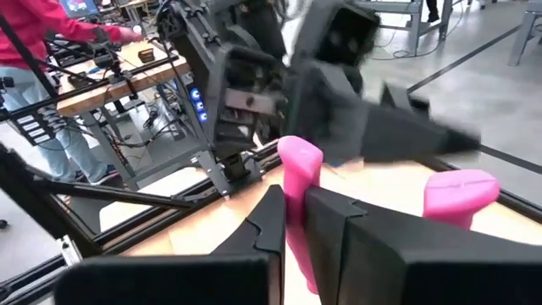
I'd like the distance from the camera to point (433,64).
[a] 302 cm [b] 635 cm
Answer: a
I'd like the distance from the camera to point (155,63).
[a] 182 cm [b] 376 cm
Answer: a
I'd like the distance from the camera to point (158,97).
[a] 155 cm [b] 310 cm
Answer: b
